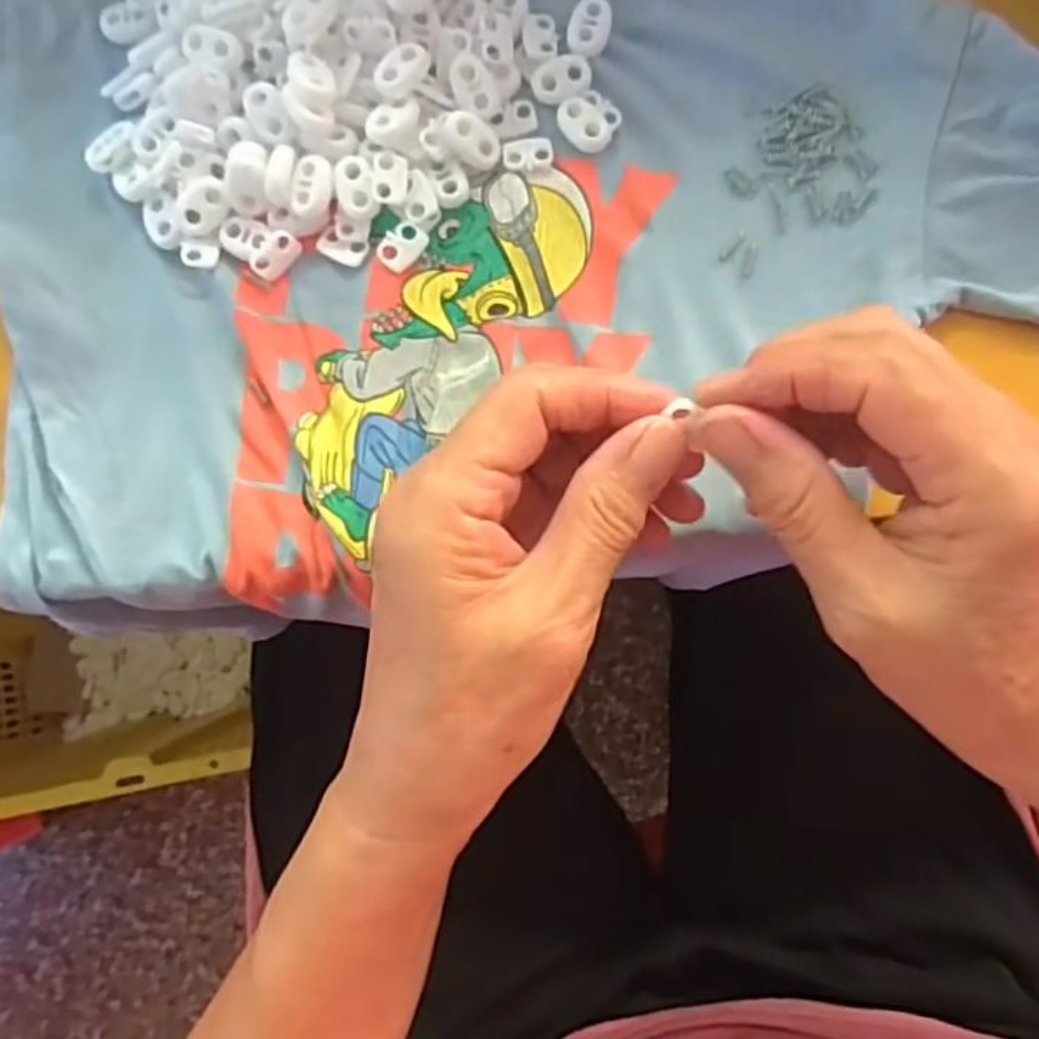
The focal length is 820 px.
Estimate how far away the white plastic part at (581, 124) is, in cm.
30.3
